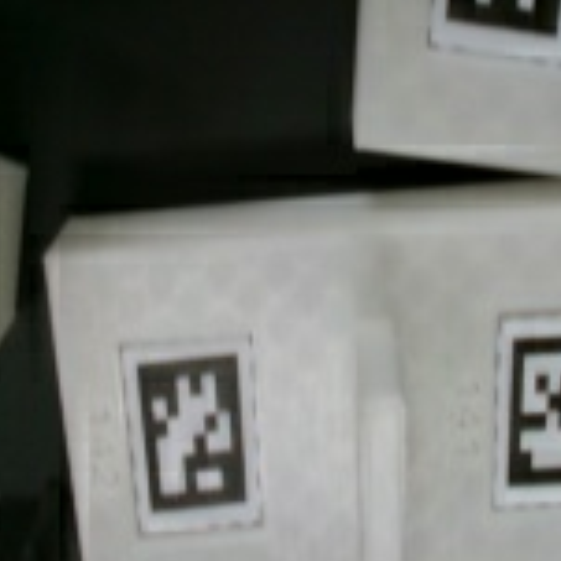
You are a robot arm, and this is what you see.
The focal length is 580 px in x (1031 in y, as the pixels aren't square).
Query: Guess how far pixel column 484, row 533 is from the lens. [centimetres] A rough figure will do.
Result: 12cm
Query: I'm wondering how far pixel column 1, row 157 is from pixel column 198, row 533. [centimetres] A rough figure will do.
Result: 6cm
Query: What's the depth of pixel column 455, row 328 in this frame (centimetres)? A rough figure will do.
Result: 11cm
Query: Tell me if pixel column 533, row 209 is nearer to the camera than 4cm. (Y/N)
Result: N
